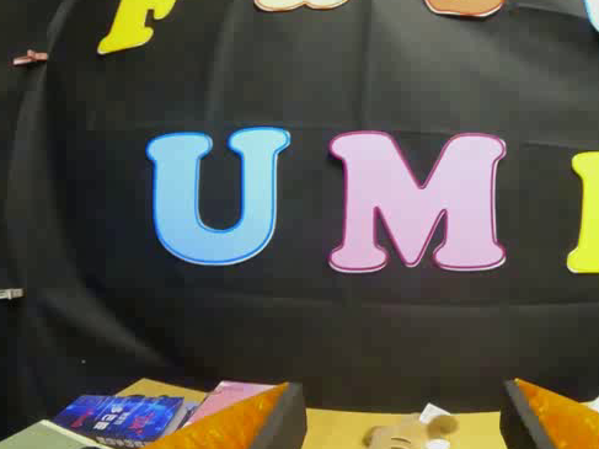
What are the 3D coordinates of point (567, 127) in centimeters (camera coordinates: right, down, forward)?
(52.8, -23.4, 66.3)

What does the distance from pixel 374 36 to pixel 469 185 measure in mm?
413

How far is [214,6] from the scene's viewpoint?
0.86 m

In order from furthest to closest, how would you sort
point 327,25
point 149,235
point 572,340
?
point 149,235 → point 327,25 → point 572,340

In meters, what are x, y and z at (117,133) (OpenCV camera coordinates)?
(-0.473, -0.252, 0.926)

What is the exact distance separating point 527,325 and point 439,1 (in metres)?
0.82

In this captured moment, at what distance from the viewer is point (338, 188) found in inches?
30.68

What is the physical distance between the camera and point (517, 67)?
0.69 m

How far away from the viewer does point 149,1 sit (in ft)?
3.03

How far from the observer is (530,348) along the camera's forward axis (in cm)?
68.2

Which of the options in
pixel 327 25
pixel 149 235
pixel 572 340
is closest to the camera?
pixel 572 340

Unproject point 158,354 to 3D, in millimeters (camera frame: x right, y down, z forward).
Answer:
(-375, 363, 931)

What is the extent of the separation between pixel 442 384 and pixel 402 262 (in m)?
0.30

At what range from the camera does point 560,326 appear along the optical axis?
2.191 ft

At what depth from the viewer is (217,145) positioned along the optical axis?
84.8 cm

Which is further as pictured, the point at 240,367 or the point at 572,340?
the point at 240,367

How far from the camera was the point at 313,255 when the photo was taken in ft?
2.60

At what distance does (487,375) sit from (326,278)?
0.40 metres

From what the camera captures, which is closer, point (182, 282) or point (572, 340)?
point (572, 340)

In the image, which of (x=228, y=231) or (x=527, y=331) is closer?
(x=527, y=331)

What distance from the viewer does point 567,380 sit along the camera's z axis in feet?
2.17

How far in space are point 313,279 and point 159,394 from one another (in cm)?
50.1

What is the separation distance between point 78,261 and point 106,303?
0.491 feet
